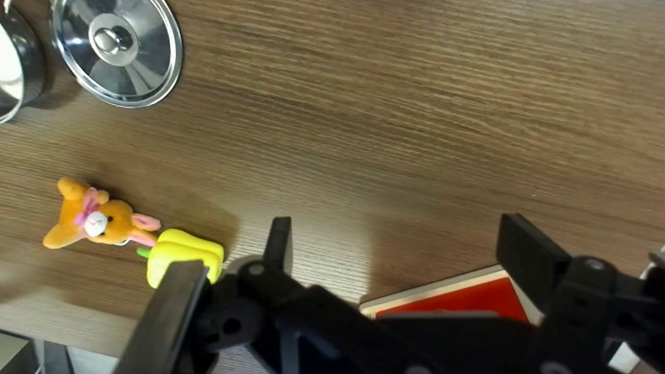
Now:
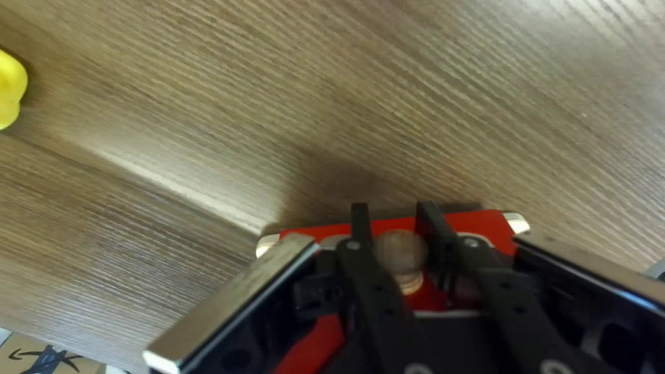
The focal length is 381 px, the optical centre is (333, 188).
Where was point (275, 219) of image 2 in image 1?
[366, 292]
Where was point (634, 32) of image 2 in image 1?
[540, 148]
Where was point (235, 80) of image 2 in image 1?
[323, 226]
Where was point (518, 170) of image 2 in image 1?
hidden
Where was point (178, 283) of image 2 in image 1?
hidden
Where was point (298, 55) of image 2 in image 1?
[352, 206]
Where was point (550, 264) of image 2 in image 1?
on the gripper
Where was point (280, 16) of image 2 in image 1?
[338, 192]
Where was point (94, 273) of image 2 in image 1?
hidden
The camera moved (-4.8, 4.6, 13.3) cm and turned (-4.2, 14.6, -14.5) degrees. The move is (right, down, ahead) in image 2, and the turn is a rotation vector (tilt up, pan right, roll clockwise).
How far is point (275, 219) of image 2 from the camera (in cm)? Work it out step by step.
In image 1: (366, 292)
Lens distortion: small
Corrected for the turn = (366, 292) rotated by (4.2, -14.6, 14.5) degrees = (246, 257)
Parallax in y = 257 - 219 = 38 px
Pixels from centre = 257 - 188 = 69 px
Depth = (focal length × move down - pixels from centre × move ahead) / parallax = (381 × 4.6 - 69 × 13.3) / 38 = (1752.6 - 917.7) / 38 = 834.9 / 38 = 22.0 cm
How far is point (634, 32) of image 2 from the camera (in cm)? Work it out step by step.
In image 1: (540, 148)
Lens distortion: small
Corrected for the turn = (540, 148) rotated by (4.2, -14.6, 14.5) degrees = (435, 162)
Parallax in x = 435 - 634 = -199 px
Pixels from centre = 435 - 333 = 102 px
Depth = (focal length × move right - pixels from centre × move ahead) / parallax = (381 × (-4.8) - 102 × 13.3) / (-199) = (-1828.8 - 1356.6) / (-199) = -3185.4 / (-199) = 16.0 cm
